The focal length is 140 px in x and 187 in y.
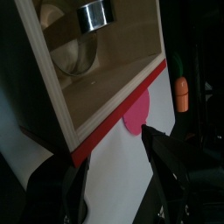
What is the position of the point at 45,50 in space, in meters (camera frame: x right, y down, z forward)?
(-0.034, -0.024, 0.068)

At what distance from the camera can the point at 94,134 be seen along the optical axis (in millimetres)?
92

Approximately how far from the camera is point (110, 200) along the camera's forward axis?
23.9 cm

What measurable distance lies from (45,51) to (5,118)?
0.103 metres

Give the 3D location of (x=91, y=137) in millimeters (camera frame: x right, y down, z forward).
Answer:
(-14, 12, 90)

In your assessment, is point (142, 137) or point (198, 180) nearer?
point (198, 180)

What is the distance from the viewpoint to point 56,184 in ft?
0.231

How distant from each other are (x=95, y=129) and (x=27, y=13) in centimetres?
5.9

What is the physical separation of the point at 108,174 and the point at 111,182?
14 mm

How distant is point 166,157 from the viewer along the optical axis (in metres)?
0.093

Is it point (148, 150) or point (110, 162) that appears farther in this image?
point (110, 162)

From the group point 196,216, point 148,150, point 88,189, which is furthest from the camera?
point 88,189

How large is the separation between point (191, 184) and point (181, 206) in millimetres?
17

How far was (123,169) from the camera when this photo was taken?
0.263 metres

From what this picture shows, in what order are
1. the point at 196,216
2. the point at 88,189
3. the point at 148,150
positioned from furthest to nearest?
the point at 88,189 → the point at 148,150 → the point at 196,216

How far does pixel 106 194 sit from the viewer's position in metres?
0.231

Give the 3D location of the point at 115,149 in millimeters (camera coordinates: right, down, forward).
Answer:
(5, 49, 247)

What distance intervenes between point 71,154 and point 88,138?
0.51 inches

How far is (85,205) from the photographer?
20.0cm

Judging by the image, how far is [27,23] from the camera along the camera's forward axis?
0.062 meters

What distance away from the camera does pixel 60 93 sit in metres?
0.074
